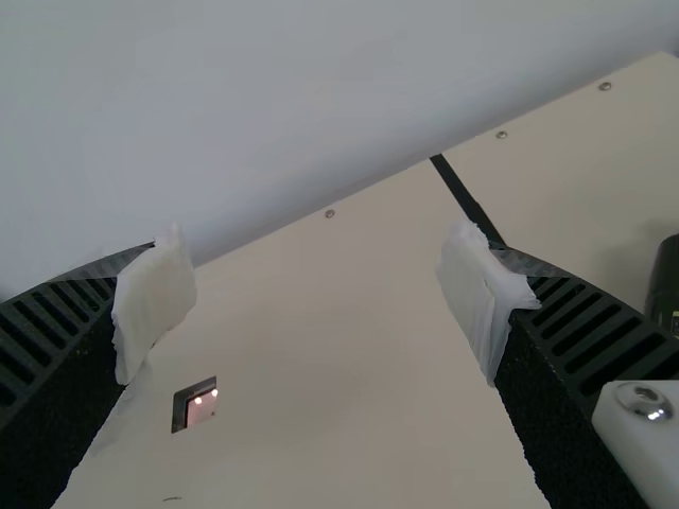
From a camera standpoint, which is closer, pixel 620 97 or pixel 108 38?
pixel 108 38

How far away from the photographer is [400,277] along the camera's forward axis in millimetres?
485

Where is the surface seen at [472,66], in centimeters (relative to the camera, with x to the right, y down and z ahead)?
(18.1, -25.7, 56.6)

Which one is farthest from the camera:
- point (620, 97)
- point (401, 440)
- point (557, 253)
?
point (620, 97)

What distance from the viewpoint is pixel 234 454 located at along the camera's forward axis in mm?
432

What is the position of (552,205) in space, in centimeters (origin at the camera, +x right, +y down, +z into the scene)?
(23.8, -5.5, 46.5)

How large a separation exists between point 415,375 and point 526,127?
1.212 ft

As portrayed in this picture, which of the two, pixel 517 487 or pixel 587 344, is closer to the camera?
pixel 587 344

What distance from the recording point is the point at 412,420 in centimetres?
38.3

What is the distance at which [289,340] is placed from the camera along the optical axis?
493 millimetres

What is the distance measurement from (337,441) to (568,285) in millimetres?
360

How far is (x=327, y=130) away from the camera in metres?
0.59

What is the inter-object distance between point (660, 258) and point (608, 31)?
40.8 centimetres

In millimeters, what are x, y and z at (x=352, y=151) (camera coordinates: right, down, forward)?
(18, -151, 613)

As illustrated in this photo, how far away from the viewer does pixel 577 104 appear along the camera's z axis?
54.6 cm

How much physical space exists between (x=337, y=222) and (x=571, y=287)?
0.50 m

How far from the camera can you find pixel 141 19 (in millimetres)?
458

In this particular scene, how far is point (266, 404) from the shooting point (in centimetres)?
45.3

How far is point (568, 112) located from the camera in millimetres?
543

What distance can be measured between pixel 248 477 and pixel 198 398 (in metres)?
0.12

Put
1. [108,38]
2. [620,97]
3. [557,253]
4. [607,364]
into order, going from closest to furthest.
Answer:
[607,364], [557,253], [108,38], [620,97]

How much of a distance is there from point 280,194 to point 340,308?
0.23 metres

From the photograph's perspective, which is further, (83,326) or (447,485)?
(447,485)
